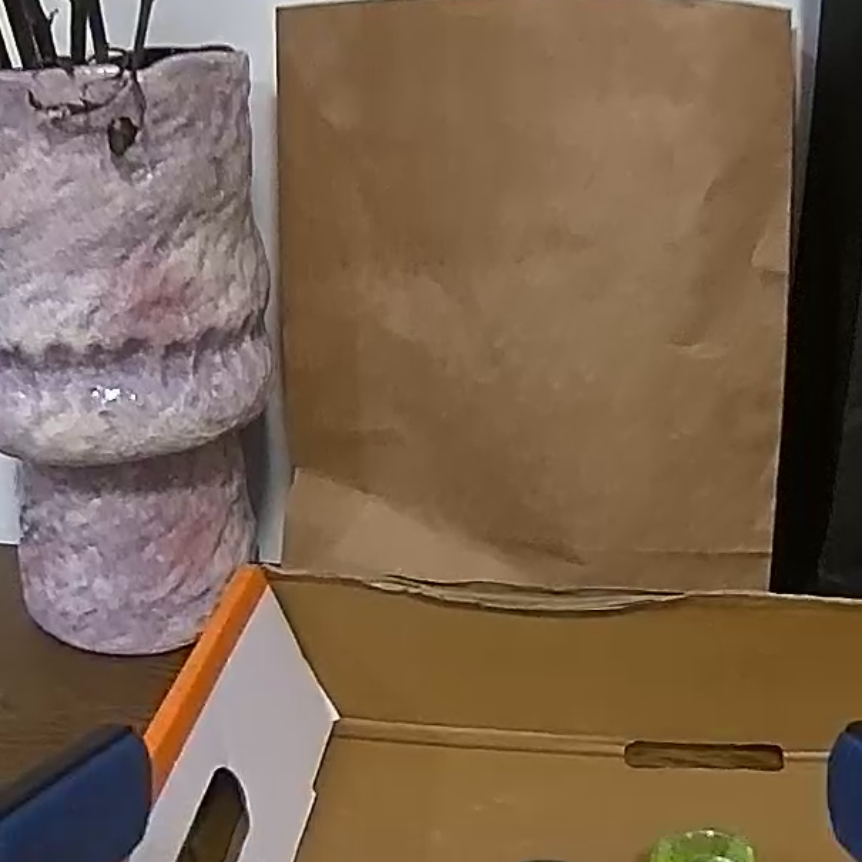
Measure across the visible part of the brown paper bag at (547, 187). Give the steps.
Physical span ≈ 20.4 cm
Edge pixels: (279, 179), (787, 195)
Span in the image = √((787 - 279)² + (195 - 179)²) = 508 px
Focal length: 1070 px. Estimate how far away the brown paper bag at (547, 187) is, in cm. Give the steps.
Depth = focal length × physical span / span in the image = 1070 × 20.4 / 508 = 43.0 cm
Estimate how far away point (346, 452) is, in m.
0.447
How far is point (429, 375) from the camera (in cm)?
42.0
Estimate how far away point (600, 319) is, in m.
0.399
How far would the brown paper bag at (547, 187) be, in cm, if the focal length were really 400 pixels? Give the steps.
Depth = focal length × physical span / span in the image = 400 × 20.4 / 508 = 16.1 cm
